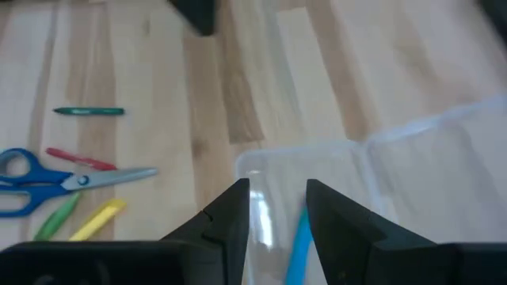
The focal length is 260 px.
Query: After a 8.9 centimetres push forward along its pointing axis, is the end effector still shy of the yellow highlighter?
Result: Yes
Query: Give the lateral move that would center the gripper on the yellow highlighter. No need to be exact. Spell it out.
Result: Sixteen centimetres left
